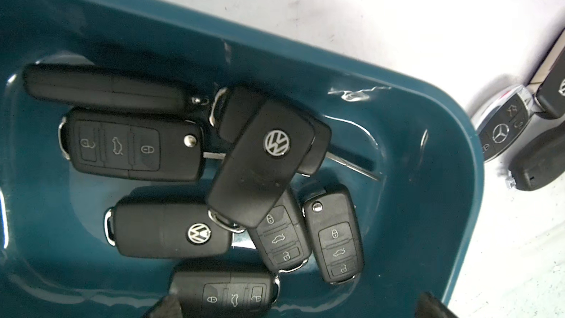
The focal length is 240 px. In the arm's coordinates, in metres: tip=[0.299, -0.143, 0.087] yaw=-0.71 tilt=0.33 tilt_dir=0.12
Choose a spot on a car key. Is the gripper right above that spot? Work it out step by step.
Car key: at (328, 209)
Where the gripper would land: (273, 237)
Error right in the image ~ 0.034 m
Error up in the image ~ 0.012 m
Image right, in the arm's axes = (cos(yaw), sin(yaw)) = (cos(-0.71), sin(-0.71)) = (0.758, -0.652)
Image up, in the arm's axes = (-sin(yaw), cos(yaw)) = (0.652, 0.758)
Move = error right * image right + error up * image up = 0.034 * (0.758, -0.652) + 0.012 * (0.652, 0.758) = (0.034, -0.013) m
Goal = tip + move = (0.299, -0.143) + (0.034, -0.013) = (0.333, -0.156) m
Length of the move = sqrt(0.034**2 + (-0.013)**2) = 0.036 m
Lined up (within 0.02 m)? 0.036 >= 0.02, so no
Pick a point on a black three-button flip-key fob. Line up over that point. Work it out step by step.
Black three-button flip-key fob: at (152, 229)
Where the gripper would land: (273, 237)
Error right in the image ~ -0.064 m
Error up in the image ~ 0.011 m
Image right, in the arm's axes = (cos(yaw), sin(yaw)) = (cos(-0.71), sin(-0.71)) = (0.758, -0.652)
Image up, in the arm's axes = (-sin(yaw), cos(yaw)) = (0.652, 0.758)
Move = error right * image right + error up * image up = -0.064 * (0.758, -0.652) + 0.011 * (0.652, 0.758) = (-0.041, 0.050) m
Goal = tip + move = (0.299, -0.143) + (-0.041, 0.050) = (0.258, -0.093) m
Length of the move = sqrt((-0.041)**2 + 0.050**2) = 0.065 m
Lined up already (within 0.02 m)? 0.065 >= 0.02, so no
